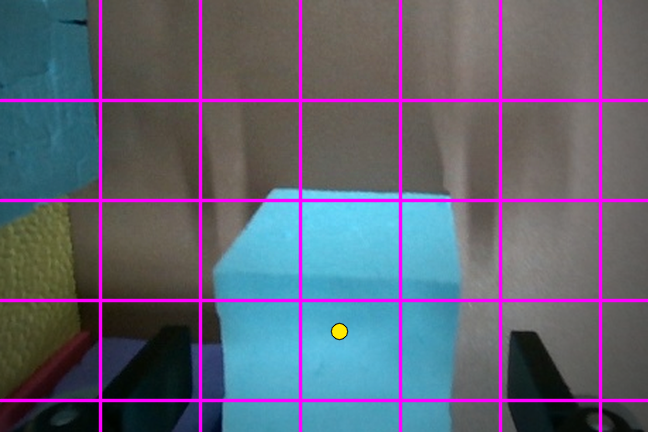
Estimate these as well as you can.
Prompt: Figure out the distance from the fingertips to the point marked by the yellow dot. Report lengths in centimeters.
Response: 4.5 cm

